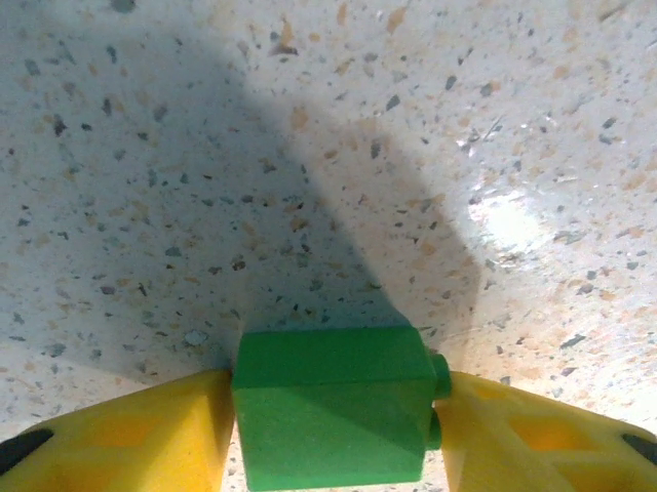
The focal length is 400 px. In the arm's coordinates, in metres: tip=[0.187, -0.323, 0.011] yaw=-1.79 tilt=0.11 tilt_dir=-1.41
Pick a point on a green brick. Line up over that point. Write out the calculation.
Green brick: pixel (329, 410)
Going straight down, the gripper lands at: (333, 391)
Gap right in the image ≈ -0.002 m
Gap up in the image ≈ 0.009 m, after correcting for the viewing angle (in raw pixels, the point is below the landing spot)
Image right, in the arm's axes = (cos(yaw), sin(yaw)) = (cos(-1.79), sin(-1.79)) = (-0.217, -0.976)
Image up, in the arm's axes = (-sin(yaw), cos(yaw)) = (0.976, -0.217)
Move = gap right * image right + gap up * image up = -0.002 * (-0.217, -0.976) + 0.009 * (0.976, -0.217) = (0.009, 0.000) m
New position = tip + move = (0.187, -0.323) + (0.009, 0.000) = (0.196, -0.323) m
Length of the move = sqrt(0.009^2 + 0.000^2) = 0.009 m
Lined up already (within 0.02 m)? 0.009 < 0.02, so yes
